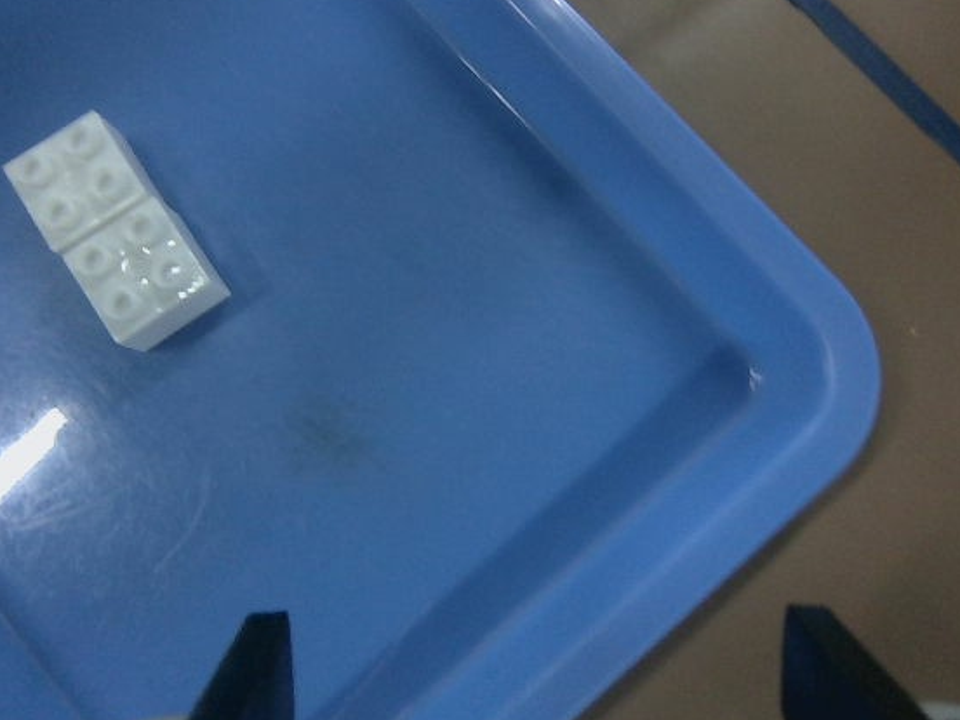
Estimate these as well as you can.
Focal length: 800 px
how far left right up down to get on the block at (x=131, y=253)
112 mm left / 76 mm up
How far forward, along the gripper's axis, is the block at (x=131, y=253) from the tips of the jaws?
Around 82 mm
